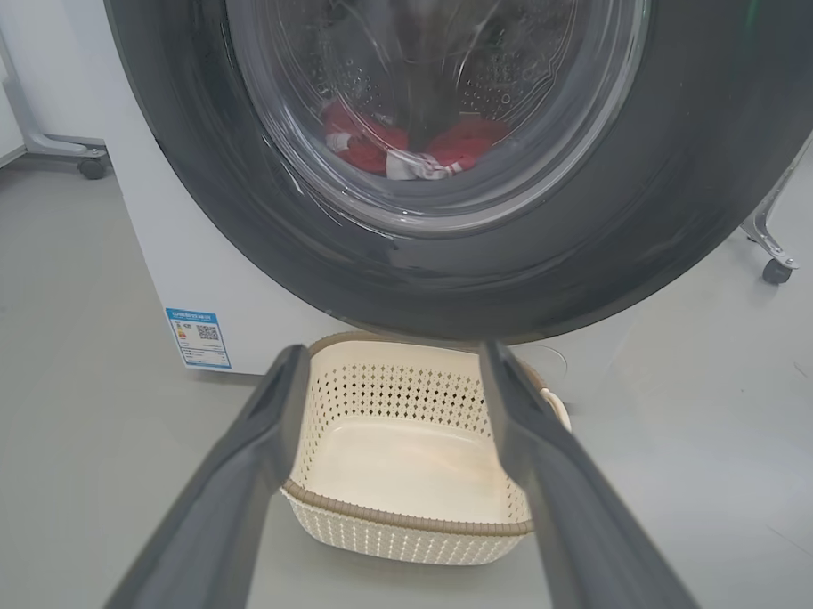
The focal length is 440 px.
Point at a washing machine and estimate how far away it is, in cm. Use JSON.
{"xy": [440, 153], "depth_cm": 44.8}
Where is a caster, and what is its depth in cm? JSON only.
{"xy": [776, 273], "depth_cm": 94.0}
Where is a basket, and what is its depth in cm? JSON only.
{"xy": [400, 491], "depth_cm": 51.7}
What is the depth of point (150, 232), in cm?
47.3
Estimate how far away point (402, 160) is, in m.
0.460
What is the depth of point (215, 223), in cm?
41.5
